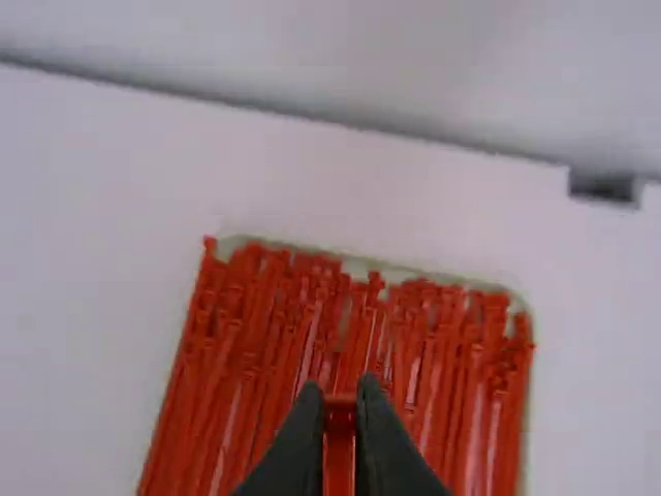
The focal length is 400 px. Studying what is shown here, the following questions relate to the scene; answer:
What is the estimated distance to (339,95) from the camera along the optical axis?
34.9 centimetres

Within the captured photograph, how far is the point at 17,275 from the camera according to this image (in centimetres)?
30.9

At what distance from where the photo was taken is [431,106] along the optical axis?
34.5 cm

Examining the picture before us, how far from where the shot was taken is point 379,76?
32.2 cm

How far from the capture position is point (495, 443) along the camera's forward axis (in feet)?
0.944

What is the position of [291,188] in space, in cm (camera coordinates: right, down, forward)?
(-4.1, -5.4, 34.3)

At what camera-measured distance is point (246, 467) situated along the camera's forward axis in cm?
27.6

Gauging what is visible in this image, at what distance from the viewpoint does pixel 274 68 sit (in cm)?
33.2

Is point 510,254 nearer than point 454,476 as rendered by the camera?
No

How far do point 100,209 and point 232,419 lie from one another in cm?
20.0

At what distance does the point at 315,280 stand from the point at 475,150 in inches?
8.10

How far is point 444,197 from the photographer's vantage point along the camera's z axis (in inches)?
13.78

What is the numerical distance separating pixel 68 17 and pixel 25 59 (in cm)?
9.3

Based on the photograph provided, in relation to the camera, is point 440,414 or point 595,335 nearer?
point 440,414

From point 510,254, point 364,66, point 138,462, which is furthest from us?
point 510,254

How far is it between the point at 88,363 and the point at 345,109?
0.293m

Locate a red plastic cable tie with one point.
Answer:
(338, 455)

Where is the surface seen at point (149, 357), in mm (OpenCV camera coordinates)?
(-142, 78, 298)
